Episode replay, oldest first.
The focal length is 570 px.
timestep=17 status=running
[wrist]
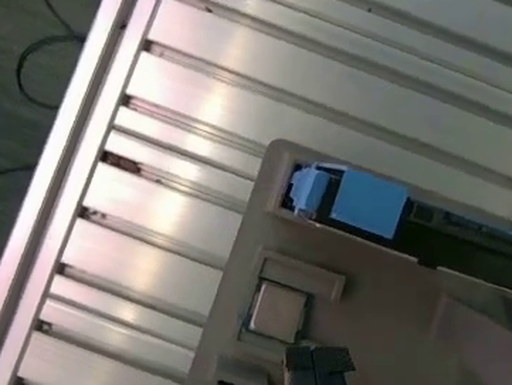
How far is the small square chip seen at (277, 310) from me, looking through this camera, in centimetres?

Maybe 36.5 cm.

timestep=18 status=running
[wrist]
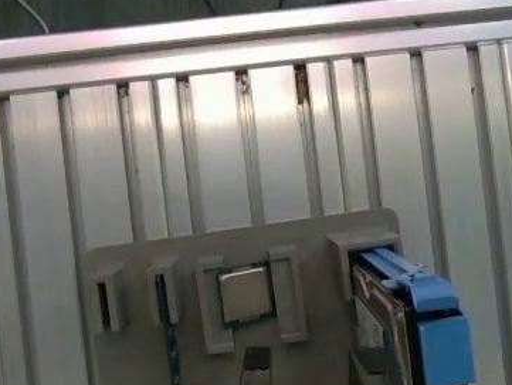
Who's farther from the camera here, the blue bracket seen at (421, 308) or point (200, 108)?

Probably point (200, 108).

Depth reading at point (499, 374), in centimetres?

The camera is 38.4 cm from point (499, 374).

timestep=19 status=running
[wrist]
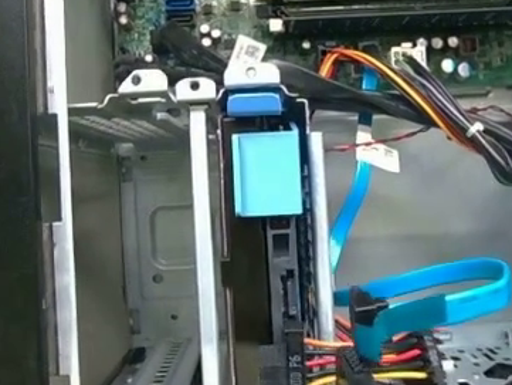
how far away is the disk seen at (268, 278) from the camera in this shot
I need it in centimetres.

The depth is 18.2 cm.

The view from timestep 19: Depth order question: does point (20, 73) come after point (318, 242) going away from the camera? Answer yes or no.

No.

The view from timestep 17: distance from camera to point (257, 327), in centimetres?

Looks like 36.3 cm.

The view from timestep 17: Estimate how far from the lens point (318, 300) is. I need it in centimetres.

Its depth is about 37.3 cm.

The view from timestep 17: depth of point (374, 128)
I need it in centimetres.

Estimated at 38.0 cm.

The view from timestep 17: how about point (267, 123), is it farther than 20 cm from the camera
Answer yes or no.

Yes.

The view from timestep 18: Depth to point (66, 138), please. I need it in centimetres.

Depth: 38.4 cm.

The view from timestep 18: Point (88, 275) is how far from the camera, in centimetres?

It's 36.4 cm away.

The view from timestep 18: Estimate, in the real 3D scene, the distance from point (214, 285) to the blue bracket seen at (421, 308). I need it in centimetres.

Approximately 17.3 cm.

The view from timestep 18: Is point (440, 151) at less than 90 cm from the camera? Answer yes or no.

Yes.

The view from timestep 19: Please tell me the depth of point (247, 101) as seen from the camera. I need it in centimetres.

I'd say 17.1 cm.

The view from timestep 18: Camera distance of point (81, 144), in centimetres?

Roughly 37.9 cm from the viewpoint.

